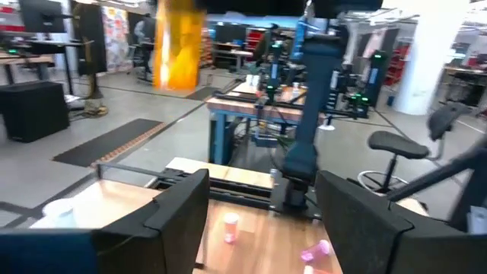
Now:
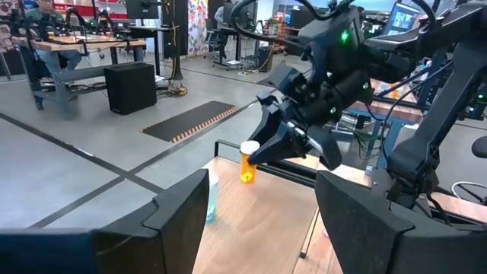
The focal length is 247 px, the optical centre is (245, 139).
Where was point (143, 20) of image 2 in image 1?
[46, 34]
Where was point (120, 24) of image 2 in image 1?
[19, 38]
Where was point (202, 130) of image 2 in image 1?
[126, 151]
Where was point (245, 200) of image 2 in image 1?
hidden
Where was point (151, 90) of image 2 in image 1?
[62, 111]
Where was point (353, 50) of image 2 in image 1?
moved
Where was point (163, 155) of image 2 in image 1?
[79, 184]
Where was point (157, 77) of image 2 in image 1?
[70, 97]
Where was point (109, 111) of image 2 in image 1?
[7, 140]
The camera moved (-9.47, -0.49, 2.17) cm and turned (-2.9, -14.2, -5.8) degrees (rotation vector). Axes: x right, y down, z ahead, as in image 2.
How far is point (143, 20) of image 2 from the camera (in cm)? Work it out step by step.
In image 1: (46, 34)
Lens distortion: small
Without the rotation = (46, 34) rotated by (2.9, 14.2, 5.8) degrees = (139, 20)
Disparity in x = 139 - 143 = -4 px, too small to triangulate
Depth by eye: about 403.0 cm
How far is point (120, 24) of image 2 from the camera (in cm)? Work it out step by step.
In image 1: (19, 38)
Lens distortion: small
Without the rotation = (19, 38) rotated by (2.9, 14.2, 5.8) degrees = (118, 24)
Disparity in x = 118 - 120 = -2 px, too small to triangulate
Depth by eye: about 382.6 cm
